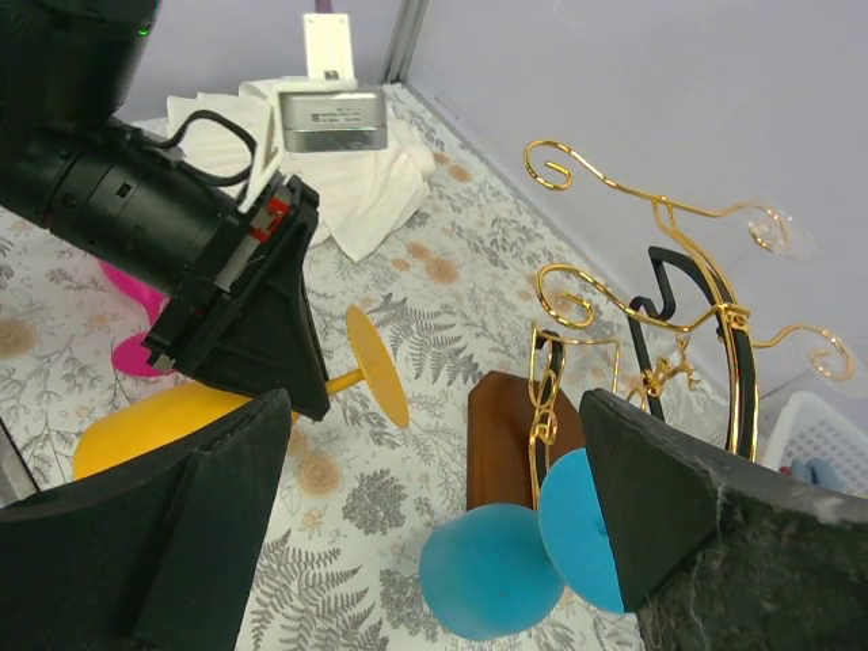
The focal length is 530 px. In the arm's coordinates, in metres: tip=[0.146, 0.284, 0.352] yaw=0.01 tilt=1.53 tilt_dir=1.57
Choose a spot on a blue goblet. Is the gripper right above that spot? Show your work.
Blue goblet: at (492, 583)
Going straight down, the gripper lands at: (297, 613)
Gap right in the picture ≈ 0.092 m
Gap up in the picture ≈ -0.007 m (as if seen from straight overhead; perspective puts the point's pixel above the landing spot)
Picture right, in the arm's axes = (cos(yaw), sin(yaw)) = (cos(0.01), sin(0.01)) = (1.000, 0.010)
Picture up, in the arm's axes = (-sin(yaw), cos(yaw)) = (-0.010, 1.000)
Move = gap right * picture right + gap up * picture up = 0.092 * (1.000, 0.010) + (-0.007) * (-0.010, 1.000) = (0.092, -0.006) m
Goal = tip + move = (0.146, 0.284) + (0.092, -0.006) = (0.238, 0.278) m
Distance to move = sqrt(0.092^2 + (-0.006)^2) = 0.092 m
Lined up (within 0.02 m)? 0.092 >= 0.02, so no
